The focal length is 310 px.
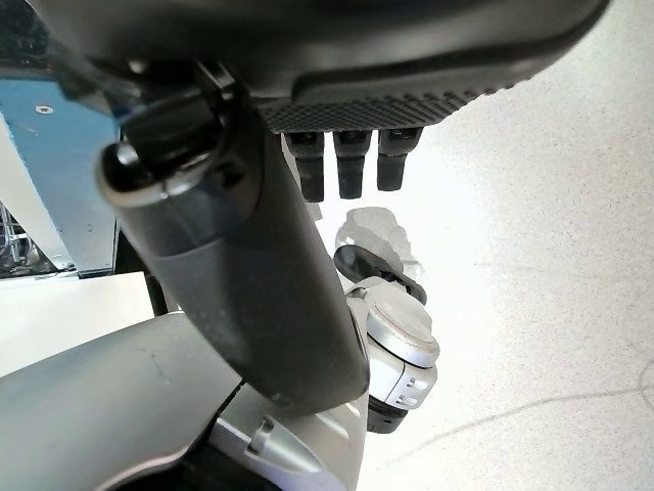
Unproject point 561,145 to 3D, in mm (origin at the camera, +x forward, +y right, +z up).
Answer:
(555, 422, 196)

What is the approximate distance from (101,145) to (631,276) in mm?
758

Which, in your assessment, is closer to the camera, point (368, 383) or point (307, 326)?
point (307, 326)

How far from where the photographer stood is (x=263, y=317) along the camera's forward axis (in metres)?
0.068

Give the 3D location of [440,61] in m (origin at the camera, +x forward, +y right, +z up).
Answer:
(0.051, 0.019, 0.032)

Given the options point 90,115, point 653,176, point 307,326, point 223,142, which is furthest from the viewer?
point 653,176

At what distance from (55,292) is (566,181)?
88.8cm

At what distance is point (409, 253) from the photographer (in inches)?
24.41

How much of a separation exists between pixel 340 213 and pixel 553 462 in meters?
0.632

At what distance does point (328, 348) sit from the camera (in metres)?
0.084

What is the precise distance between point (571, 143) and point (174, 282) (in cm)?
70.7

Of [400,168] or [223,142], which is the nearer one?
[223,142]

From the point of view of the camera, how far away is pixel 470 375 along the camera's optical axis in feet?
1.995

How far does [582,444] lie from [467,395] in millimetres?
218

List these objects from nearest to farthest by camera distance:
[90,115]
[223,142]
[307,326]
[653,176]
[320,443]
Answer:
[223,142]
[307,326]
[320,443]
[90,115]
[653,176]

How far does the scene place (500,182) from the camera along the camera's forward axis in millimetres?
578

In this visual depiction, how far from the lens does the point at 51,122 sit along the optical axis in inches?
5.80

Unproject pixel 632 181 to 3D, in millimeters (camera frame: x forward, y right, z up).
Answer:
(532, 530, 128)

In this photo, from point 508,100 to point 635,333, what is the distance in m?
0.474

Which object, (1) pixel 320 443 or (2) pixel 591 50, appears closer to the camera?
(1) pixel 320 443

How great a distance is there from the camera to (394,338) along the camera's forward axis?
0.277m

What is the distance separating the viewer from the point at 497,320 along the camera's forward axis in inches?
23.25

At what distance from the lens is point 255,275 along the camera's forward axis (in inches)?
2.43
